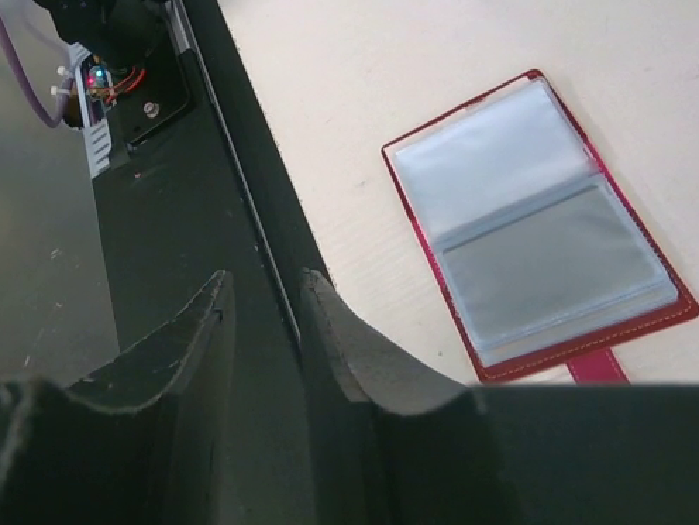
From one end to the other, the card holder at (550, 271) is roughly 15 cm.
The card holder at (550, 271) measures 10 cm across.
